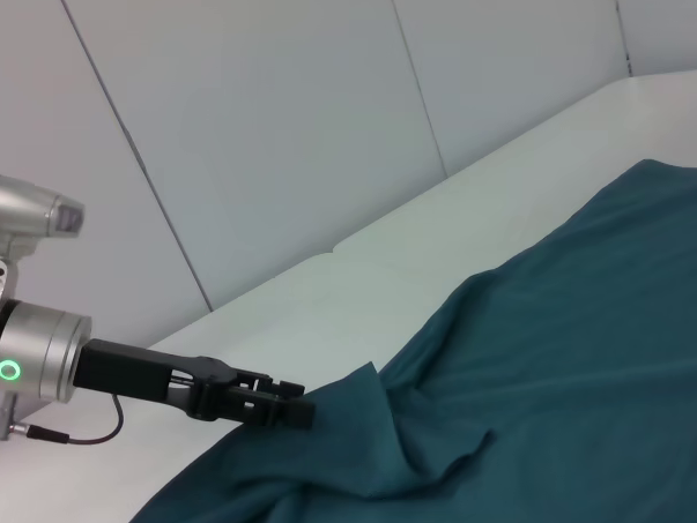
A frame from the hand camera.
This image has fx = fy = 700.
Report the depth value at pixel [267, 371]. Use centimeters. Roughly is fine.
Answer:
62 cm
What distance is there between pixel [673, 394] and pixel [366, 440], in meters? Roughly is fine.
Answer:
0.18 m
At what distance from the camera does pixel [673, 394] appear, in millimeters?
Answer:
400 mm
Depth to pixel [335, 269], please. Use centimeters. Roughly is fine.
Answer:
79 cm
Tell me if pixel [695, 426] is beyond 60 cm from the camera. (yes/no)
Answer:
No
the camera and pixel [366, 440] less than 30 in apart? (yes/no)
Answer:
Yes
